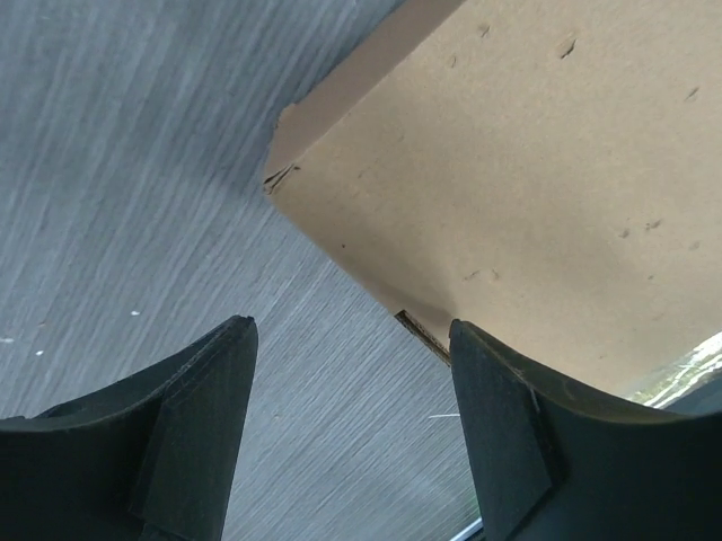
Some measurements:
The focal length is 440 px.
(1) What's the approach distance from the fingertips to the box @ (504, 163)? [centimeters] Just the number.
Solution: 2.1
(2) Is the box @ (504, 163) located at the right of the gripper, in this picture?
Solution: Yep.
